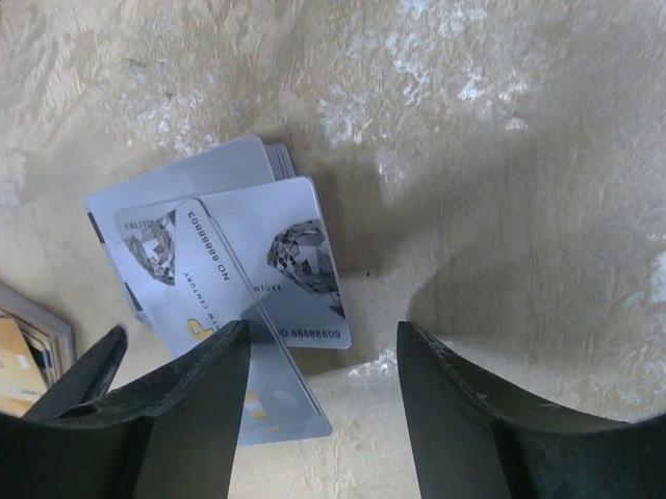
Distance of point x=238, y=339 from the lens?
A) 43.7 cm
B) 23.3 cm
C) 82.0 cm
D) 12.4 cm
D
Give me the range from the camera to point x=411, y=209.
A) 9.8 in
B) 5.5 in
B
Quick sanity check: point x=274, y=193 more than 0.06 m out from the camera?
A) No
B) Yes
B
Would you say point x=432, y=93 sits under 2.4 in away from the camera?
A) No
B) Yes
A
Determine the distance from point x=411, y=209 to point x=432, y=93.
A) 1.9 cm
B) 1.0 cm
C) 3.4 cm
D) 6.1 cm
C
